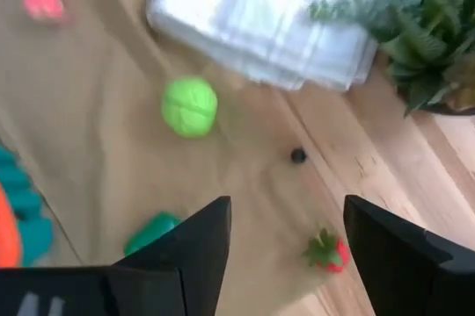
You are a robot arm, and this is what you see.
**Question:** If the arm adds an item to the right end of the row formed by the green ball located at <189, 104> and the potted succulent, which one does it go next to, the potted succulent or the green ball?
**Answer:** the potted succulent

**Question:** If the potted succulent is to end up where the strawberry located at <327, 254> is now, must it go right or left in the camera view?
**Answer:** left

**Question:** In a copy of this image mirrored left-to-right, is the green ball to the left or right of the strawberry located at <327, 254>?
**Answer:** right

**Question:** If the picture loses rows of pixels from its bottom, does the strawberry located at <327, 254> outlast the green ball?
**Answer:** no

